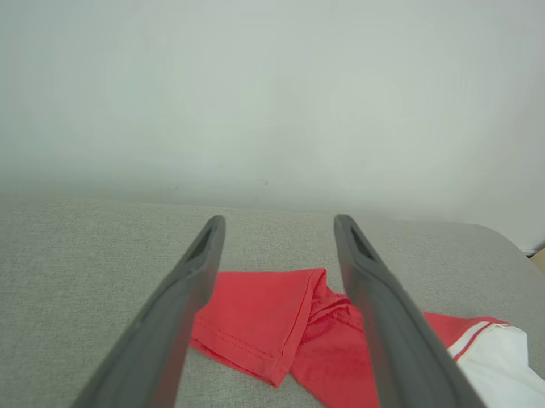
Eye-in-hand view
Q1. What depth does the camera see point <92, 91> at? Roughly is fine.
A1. The distance between the camera and point <92, 91> comes out to 0.40 m.

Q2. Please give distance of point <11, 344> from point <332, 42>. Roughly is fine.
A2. Point <332, 42> lies at a distance from point <11, 344> of about 0.47 m.

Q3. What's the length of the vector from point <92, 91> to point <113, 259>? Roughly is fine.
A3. A straight line from point <92, 91> to point <113, 259> would be 0.28 m long.

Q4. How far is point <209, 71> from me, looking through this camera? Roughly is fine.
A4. The estimated depth of point <209, 71> from the camera is 0.40 m.

